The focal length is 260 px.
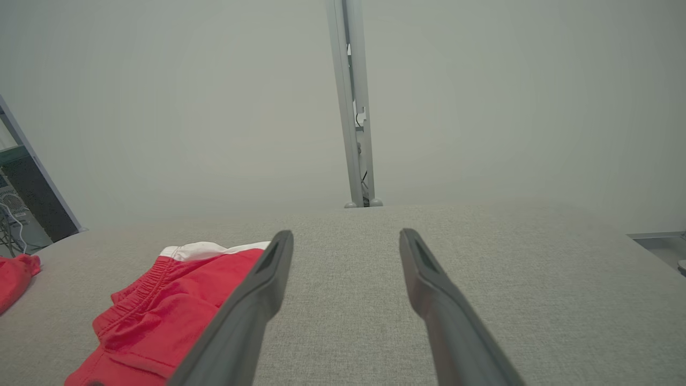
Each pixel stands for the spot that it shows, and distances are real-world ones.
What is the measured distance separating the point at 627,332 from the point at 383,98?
2.016 ft

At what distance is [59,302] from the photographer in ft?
1.100

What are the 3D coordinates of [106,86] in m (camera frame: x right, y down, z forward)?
(-0.635, -0.345, 0.692)

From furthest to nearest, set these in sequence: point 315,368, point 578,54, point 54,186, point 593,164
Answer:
point 54,186 > point 593,164 > point 578,54 > point 315,368

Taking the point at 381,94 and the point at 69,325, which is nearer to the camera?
the point at 69,325

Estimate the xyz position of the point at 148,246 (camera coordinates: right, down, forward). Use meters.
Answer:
(-0.329, 0.055, 0.447)

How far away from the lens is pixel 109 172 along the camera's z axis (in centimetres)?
81.4

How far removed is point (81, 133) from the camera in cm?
75.8

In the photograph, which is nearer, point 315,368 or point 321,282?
point 315,368

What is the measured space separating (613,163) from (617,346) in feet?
2.376

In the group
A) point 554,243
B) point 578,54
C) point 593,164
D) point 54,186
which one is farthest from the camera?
point 54,186

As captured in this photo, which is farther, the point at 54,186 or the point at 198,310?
the point at 54,186

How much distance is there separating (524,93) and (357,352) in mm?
709

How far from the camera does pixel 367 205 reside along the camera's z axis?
2.699 ft

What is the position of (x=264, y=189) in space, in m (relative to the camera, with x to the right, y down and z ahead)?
(-0.233, -0.075, 0.803)

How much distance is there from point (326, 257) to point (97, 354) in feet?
0.818

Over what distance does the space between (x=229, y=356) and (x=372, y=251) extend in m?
0.299

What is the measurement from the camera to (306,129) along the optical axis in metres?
0.710

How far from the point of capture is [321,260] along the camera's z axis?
0.343 meters

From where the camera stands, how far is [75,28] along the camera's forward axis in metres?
0.627

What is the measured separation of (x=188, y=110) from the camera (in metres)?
0.711

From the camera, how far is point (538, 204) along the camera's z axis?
437mm

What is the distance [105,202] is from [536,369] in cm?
116.5
